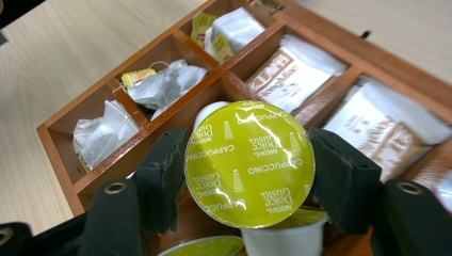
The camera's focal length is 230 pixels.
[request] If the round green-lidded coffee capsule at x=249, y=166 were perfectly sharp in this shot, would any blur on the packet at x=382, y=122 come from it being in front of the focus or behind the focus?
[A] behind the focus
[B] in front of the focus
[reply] A
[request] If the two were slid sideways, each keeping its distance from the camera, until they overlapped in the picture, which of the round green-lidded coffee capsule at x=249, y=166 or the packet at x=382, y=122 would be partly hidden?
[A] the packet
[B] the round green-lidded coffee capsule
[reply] A
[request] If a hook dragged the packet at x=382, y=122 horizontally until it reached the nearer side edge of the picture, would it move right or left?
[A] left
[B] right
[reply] B
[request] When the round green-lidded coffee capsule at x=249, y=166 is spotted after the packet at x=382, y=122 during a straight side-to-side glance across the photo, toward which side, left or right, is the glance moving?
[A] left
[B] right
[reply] A
